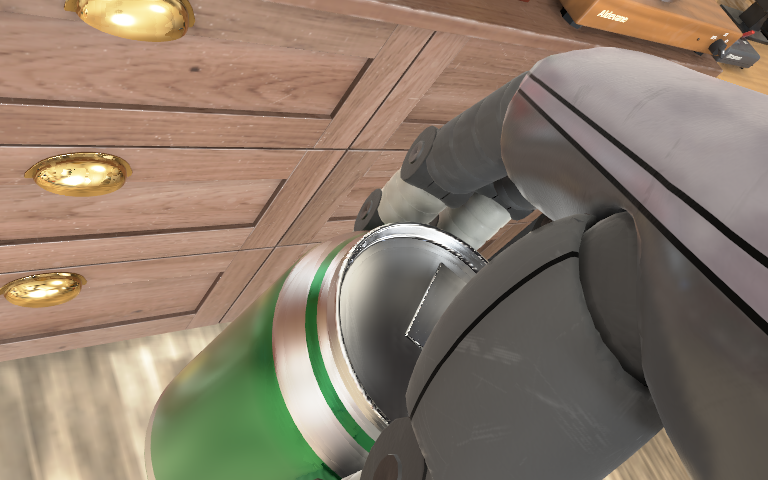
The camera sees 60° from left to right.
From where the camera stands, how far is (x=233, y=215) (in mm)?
895

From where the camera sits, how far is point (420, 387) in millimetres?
90

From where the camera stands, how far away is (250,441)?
148 millimetres

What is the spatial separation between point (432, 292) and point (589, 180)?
0.07 metres

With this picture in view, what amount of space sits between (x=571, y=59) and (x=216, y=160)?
687 millimetres

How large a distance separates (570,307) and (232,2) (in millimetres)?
559

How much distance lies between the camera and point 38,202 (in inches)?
27.71

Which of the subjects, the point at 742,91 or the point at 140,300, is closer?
the point at 742,91

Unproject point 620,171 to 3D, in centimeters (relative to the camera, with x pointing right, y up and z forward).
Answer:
(2.9, 0.8, 8.1)

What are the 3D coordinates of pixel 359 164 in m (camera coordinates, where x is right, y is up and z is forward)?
(-0.033, 0.103, 0.900)

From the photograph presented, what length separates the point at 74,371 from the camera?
1083 mm

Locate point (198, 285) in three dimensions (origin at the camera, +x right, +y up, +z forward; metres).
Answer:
(-0.291, -0.071, 1.036)

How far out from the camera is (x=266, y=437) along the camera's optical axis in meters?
0.14

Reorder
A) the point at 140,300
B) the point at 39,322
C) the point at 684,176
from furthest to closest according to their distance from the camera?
the point at 140,300 → the point at 39,322 → the point at 684,176

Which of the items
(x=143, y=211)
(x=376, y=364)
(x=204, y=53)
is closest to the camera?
(x=376, y=364)

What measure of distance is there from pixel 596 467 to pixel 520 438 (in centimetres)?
1.0

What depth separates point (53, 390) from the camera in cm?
105.0

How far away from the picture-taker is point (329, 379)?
130 mm

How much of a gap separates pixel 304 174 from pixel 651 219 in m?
0.81

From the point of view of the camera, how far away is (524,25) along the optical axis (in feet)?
2.55

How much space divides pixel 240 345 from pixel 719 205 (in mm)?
116

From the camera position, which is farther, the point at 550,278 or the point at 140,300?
the point at 140,300

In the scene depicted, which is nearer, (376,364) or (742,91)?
(742,91)
